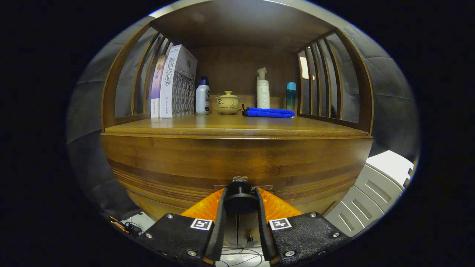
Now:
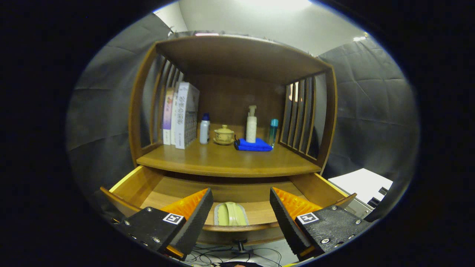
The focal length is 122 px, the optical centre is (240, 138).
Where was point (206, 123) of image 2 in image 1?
[204, 87]
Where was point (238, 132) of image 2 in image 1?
[247, 102]
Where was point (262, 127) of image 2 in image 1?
[276, 96]
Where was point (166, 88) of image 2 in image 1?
[158, 56]
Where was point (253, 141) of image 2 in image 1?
[266, 107]
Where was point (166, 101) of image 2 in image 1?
[156, 69]
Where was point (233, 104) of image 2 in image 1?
[239, 72]
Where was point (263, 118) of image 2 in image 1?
[276, 89]
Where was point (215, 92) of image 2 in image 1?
[216, 61]
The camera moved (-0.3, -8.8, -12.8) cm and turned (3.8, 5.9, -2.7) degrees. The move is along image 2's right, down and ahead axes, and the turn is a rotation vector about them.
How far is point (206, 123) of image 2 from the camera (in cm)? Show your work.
In image 1: (204, 87)
Lens distortion: too large to triangulate
Depth by eye ≈ 43.9 cm
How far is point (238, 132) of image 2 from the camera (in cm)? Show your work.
In image 1: (247, 102)
Lens distortion: too large to triangulate
Depth by eye ≈ 59.6 cm
